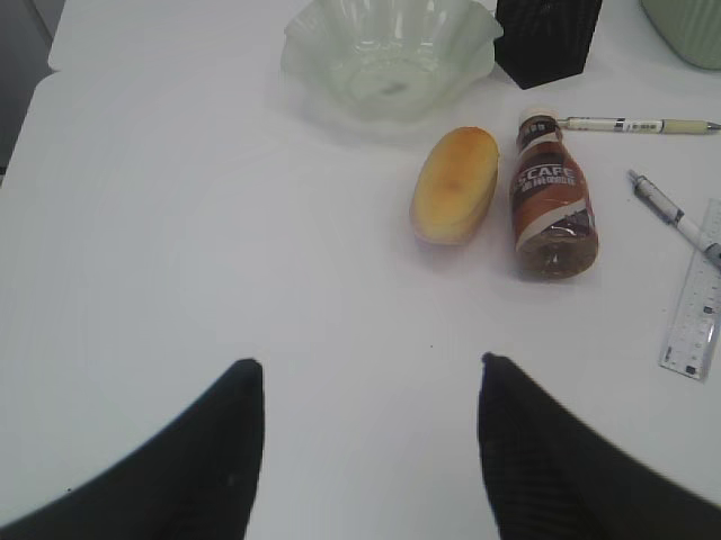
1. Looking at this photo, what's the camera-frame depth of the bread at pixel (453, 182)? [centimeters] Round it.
41 centimeters
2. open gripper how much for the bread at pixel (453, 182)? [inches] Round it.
2 inches
